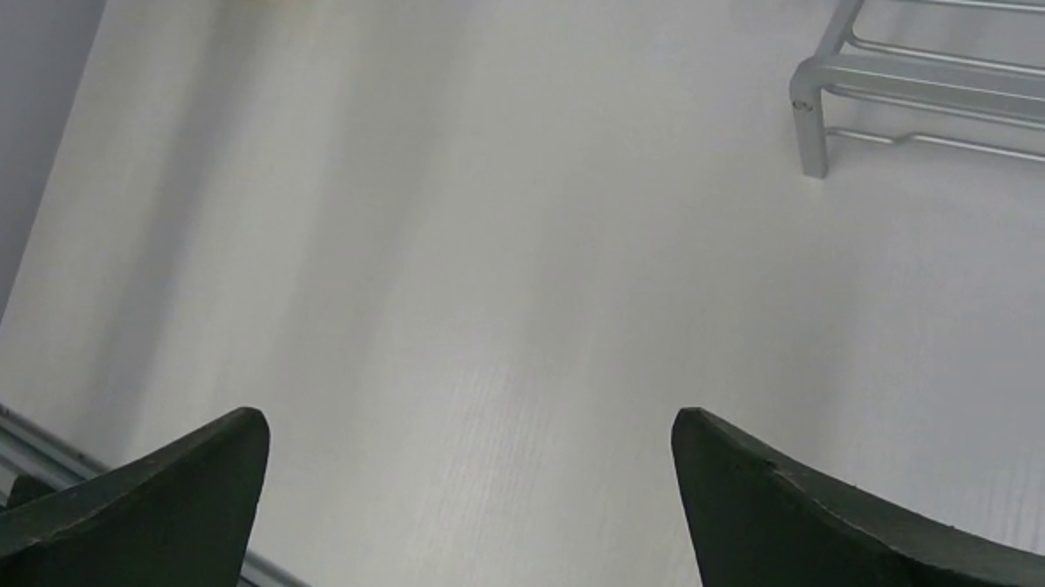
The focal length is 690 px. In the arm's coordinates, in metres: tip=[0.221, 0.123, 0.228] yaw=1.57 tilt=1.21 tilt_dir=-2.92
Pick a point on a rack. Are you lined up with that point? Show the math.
Rack: pixel (993, 93)
Going straight down, the gripper lands at: (699, 472)
Error right in the image ≈ 0.128 m
Error up in the image ≈ 0.117 m
Image right, in the arm's axes = (cos(yaw), sin(yaw)) = (cos(1.57), sin(1.57)) = (0.001, 1.000)
Image up, in the arm's axes = (-sin(yaw), cos(yaw)) = (-1.000, 0.001)
Move = error right · image right + error up · image up = 0.128 · (0.001, 1.000) + 0.117 · (-1.000, 0.001) = (-0.117, 0.128) m
Target = tip + move = (0.221, 0.123) + (-0.117, 0.128) = (0.104, 0.251) m
Length of the move = √((-0.117)² + 0.128²) = 0.173 m
Lined up (within 0.02 m)? 0.173 ≥ 0.02, so no
